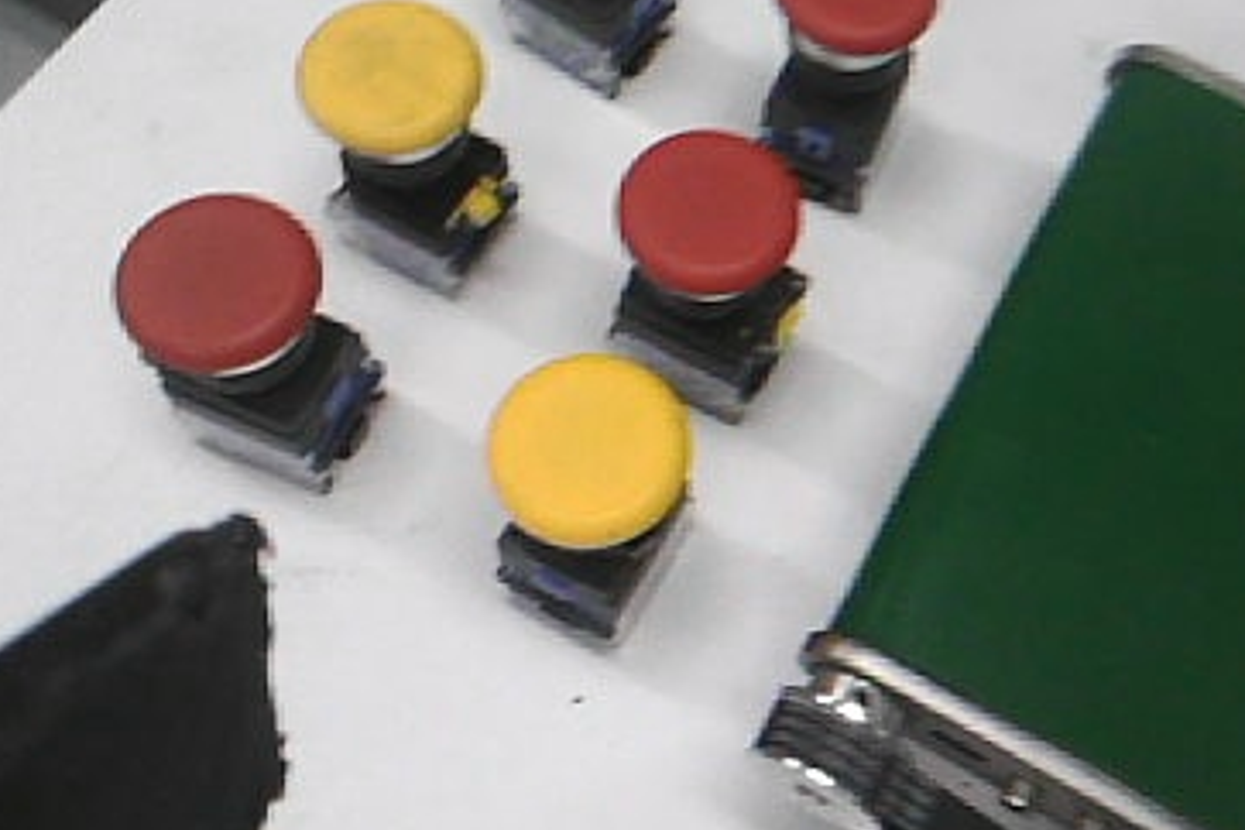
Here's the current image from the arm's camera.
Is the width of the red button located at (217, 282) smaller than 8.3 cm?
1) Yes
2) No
1)
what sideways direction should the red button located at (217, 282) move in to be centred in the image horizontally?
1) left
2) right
2)
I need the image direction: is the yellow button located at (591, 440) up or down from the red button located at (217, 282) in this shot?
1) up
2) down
2)
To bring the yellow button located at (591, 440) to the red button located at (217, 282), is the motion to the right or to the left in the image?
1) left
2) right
1)
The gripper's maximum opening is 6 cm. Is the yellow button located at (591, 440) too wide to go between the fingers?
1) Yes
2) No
2)
